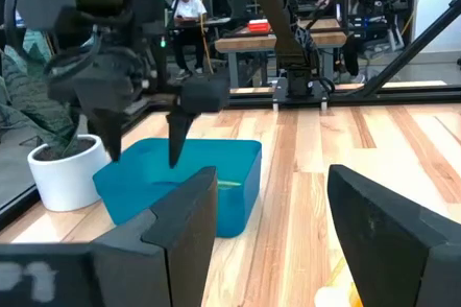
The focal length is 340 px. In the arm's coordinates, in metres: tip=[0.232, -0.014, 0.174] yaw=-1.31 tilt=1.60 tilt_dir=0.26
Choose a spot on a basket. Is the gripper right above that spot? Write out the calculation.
Basket: pixel (234, 196)
Where the gripper would land: below the picture
Gap right in the picture ≈ -0.031 m
Gap up in the picture ≈ 0.209 m
Picture right, in the arm's axes = (cos(yaw), sin(yaw)) = (cos(-1.31), sin(-1.31)) = (0.258, -0.966)
Picture up, in the arm's axes = (-sin(yaw), cos(yaw)) = (0.966, 0.258)
Move = gap right × picture right + gap up × picture up = -0.031 × (0.258, -0.966) + 0.209 × (0.966, 0.258) = (0.194, 0.084) m
Target = tip + move = (0.232, -0.014) + (0.194, 0.084) = (0.426, 0.070) m
Distance to move = √(0.194² + 0.084²) = 0.211 m
Lined up (within 0.02 m)? 0.211 ≥ 0.02, so no
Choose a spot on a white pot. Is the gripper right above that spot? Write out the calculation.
White pot: pixel (66, 173)
Where the gripper would land: below the picture
Gap right in the picture ≈ -0.254 m
Gap up in the picture ≈ 0.293 m
Picture right, in the arm's axes = (cos(yaw), sin(yaw)) = (cos(-1.31), sin(-1.31)) = (0.258, -0.966)
Picture up, in the arm's axes = (-sin(yaw), cos(yaw)) = (0.966, 0.258)
Move = gap right × picture right + gap up × picture up = -0.254 × (0.258, -0.966) + 0.293 × (0.966, 0.258) = (0.218, 0.321) m
Target = tip + move = (0.232, -0.014) + (0.218, 0.321) = (0.450, 0.307) m
Distance to move = √(0.218² + 0.321²) = 0.388 m
Lined up (within 0.02 m)? 0.388 ≥ 0.02, so no
